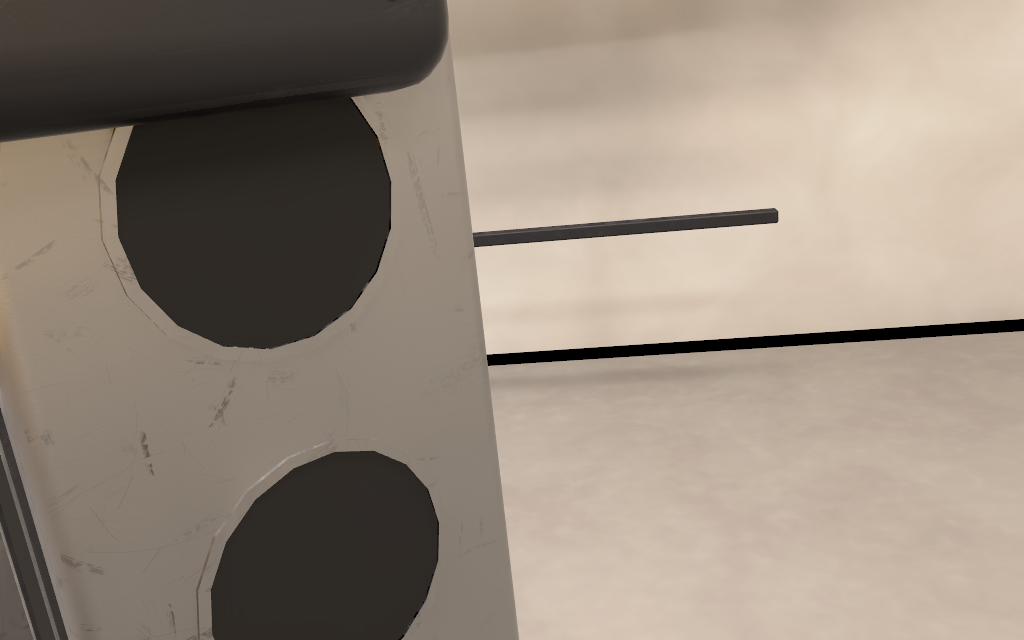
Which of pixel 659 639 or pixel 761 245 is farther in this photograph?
pixel 761 245

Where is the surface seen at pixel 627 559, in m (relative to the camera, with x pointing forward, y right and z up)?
(1.530, 0.201, -0.417)

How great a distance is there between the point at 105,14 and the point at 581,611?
4.481 ft

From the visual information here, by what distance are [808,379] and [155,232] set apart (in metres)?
2.192

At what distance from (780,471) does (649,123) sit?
1.057m

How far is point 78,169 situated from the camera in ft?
0.567

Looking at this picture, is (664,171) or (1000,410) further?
(664,171)

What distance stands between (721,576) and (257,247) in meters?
1.392

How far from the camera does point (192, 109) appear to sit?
173mm

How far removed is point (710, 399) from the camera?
7.058 feet

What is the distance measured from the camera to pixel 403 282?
0.743 ft

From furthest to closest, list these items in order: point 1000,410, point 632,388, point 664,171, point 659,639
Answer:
point 664,171 > point 632,388 > point 1000,410 > point 659,639

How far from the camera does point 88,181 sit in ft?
0.572

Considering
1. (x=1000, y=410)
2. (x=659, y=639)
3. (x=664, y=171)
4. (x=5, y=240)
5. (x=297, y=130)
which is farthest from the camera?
(x=664, y=171)

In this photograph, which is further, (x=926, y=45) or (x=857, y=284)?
(x=857, y=284)

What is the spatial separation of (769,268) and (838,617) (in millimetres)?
1323

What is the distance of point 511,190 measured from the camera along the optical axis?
8.133ft

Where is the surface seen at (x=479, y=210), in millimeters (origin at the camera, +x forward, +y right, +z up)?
(2504, -93, 312)

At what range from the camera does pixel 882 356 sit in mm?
2306

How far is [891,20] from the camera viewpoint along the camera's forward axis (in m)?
2.264

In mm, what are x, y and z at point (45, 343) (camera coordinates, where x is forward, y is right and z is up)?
(174, -93, -5)

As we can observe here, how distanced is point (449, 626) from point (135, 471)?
0.108m

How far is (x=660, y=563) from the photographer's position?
1.508 meters
